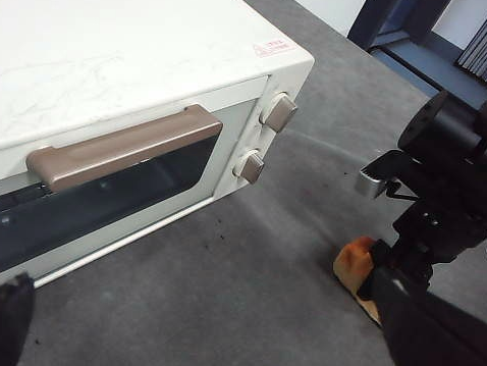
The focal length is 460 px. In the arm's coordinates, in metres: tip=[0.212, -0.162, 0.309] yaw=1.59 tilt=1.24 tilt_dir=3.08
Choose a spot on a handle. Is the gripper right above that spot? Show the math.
Handle: pixel (126, 145)
Where the gripper would land: below the image
Offset right in the image ≈ -0.031 m
Offset up in the image ≈ 0.154 m
Image right, in the arm's axes = (cos(yaw), sin(yaw)) = (cos(1.59), sin(1.59)) = (-0.019, 1.000)
Image up, in the arm's axes = (-sin(yaw), cos(yaw)) = (-1.000, -0.019)
Move = offset right × image right + offset up × image up = -0.031 × (-0.019, 1.000) + 0.154 × (-1.000, -0.019) = (-0.153, -0.034) m
New position = tip + move = (0.212, -0.162) + (-0.153, -0.034) = (0.059, -0.196) m
Distance to move = √((-0.153)² + (-0.034)²) = 0.157 m
Lined up (within 0.02 m)? 0.157 ≥ 0.02, so no
